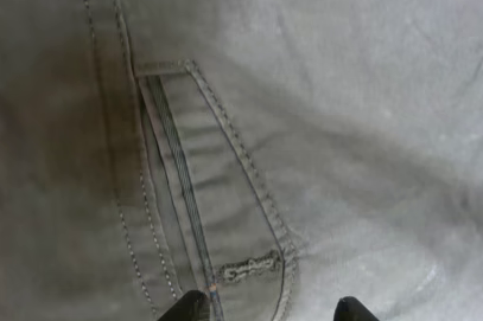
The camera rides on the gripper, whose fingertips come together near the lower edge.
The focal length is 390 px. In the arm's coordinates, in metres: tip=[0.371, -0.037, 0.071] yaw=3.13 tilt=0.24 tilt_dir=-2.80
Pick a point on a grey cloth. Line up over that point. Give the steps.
Grey cloth: pixel (287, 134)
Spot straight below the gripper: (231, 185)
Offset right in the image ~ 0.026 m
Offset up in the image ~ 0.020 m
Image right, in the arm's axes = (cos(yaw), sin(yaw)) = (cos(3.13), sin(3.13)) = (-1.000, 0.012)
Image up, in the arm's axes = (-sin(yaw), cos(yaw)) = (-0.012, -1.000)
Move = offset right * image right + offset up * image up = 0.026 * (-1.000, 0.012) + 0.020 * (-0.012, -1.000) = (-0.026, -0.020) m
Goal = tip + move = (0.371, -0.037) + (-0.026, -0.020) = (0.345, -0.057) m
Distance to move = sqrt((-0.026)**2 + (-0.020)**2) = 0.033 m
Lined up before moving (within 0.02 m)? 0.033 >= 0.02, so no
